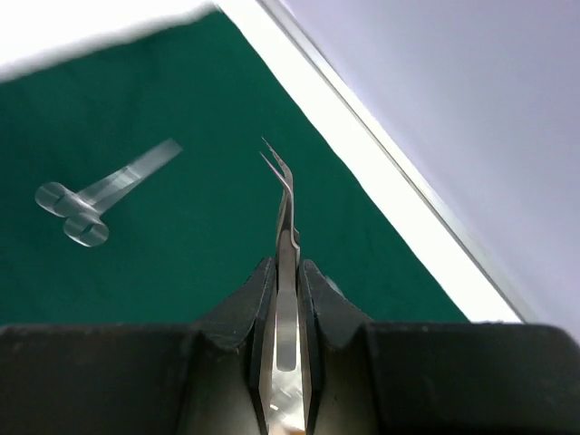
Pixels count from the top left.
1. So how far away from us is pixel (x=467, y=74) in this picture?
39.8 cm
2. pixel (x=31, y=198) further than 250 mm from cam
yes
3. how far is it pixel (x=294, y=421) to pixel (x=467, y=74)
41.7 cm
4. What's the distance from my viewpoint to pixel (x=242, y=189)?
44.1 cm
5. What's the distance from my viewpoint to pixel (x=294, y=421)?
35.7 cm
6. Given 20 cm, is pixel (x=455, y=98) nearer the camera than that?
no
